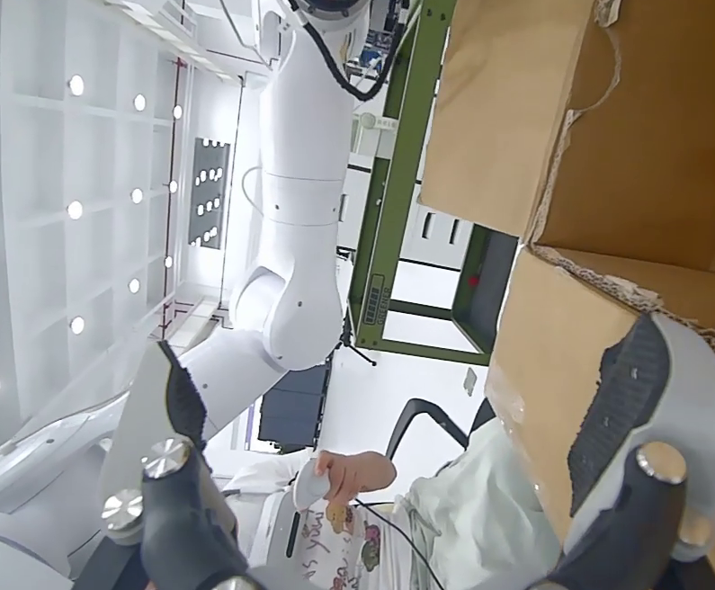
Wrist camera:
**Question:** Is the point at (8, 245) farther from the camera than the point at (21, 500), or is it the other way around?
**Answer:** The point at (8, 245)

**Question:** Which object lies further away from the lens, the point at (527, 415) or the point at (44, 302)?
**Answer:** The point at (44, 302)

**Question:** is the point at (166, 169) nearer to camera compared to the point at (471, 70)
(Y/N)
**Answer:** N

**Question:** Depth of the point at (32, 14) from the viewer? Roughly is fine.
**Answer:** 4.4 m

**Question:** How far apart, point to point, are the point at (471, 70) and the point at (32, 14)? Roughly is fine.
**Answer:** 5.9 m

